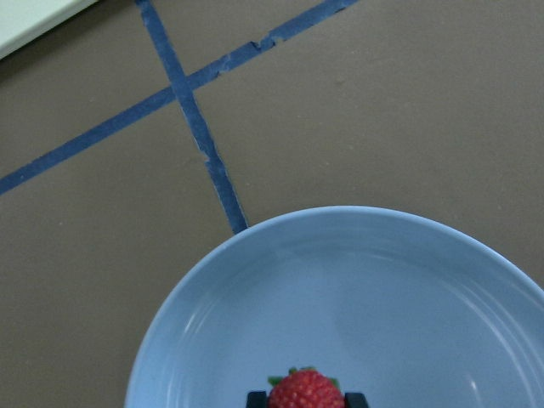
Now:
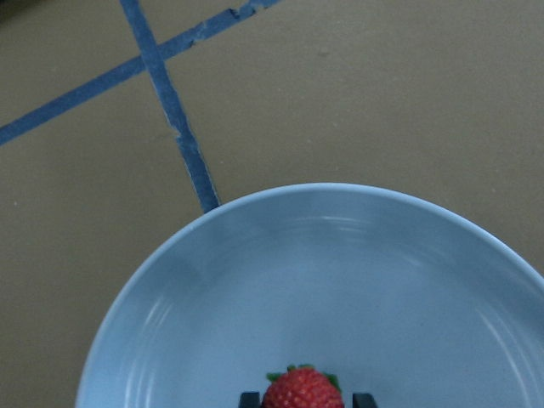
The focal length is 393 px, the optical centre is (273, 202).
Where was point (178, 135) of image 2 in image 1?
[207, 159]
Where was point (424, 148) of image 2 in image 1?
[434, 169]
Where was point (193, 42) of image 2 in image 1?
[218, 74]
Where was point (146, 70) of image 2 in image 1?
[176, 100]
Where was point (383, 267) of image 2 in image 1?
[398, 280]
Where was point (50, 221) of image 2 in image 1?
[93, 239]
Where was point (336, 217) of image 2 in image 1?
[353, 235]
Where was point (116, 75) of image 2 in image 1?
[148, 104]
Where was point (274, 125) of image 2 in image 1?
[295, 149]
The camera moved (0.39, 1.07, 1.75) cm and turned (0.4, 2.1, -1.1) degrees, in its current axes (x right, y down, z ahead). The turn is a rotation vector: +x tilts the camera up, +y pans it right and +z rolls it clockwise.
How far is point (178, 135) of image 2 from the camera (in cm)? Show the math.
In image 1: (207, 159)
Lens distortion: small
Without the rotation = (207, 159) rotated by (-0.4, -2.1, 1.1) degrees = (193, 160)
Shift in y = 160 − 135 = 25 px
Pixels from centre = 160 − 202 = -42 px
Depth = (focal length × move down − pixels from centre × move ahead) / shift = (393 × 1.07 − (-42) × 1.75) / 25 = (420.51 − (-73.5)) / 25 = 494.01 / 25 = 19.8 cm
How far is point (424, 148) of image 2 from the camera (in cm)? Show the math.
In image 1: (434, 169)
Lens distortion: small
Without the rotation = (434, 169) rotated by (-0.4, -2.1, 1.1) degrees = (418, 175)
Shift in y = 175 − 148 = 27 px
Pixels from centre = 175 − 202 = -27 px
Depth = (focal length × move down − pixels from centre × move ahead) / shift = (393 × 1.07 − (-27) × 1.75) / 27 = (420.51 − (-47.25)) / 27 = 467.76 / 27 = 17.3 cm
